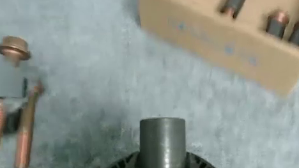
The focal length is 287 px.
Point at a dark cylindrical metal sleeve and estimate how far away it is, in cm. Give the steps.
Position in the image: (162, 145)
Endpoints: (138, 165), (187, 165)
Size in pixels = 187 − 138 = 49 px
Actual size ≈ 1.9 cm
Distance from the camera = focal length × actual size / size in pixels = 287 × 1.9 / 49 = 11.1 cm
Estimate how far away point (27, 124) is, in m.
0.218
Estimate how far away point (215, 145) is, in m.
0.220
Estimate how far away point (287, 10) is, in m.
0.297
